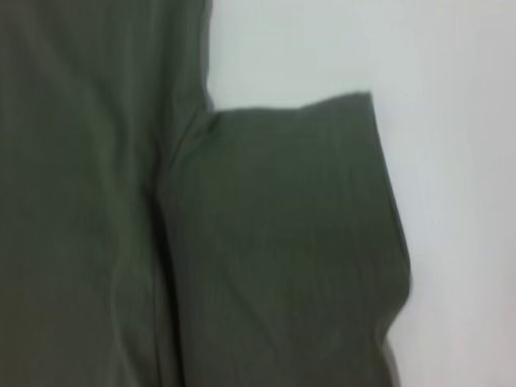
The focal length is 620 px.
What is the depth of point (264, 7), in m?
0.348
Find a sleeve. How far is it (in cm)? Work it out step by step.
Position in the image: (290, 254)
Endpoints: (176, 279), (405, 247)
Size in the image = sqrt((405 - 176)**2 + (279 - 247)**2) = 231 px
Actual size ~ 10.9 cm
Depth = focal length * actual size / size in the image = 620 * 10.9 / 231 = 29.3 cm
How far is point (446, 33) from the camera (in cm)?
30.5
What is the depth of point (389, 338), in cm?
26.6
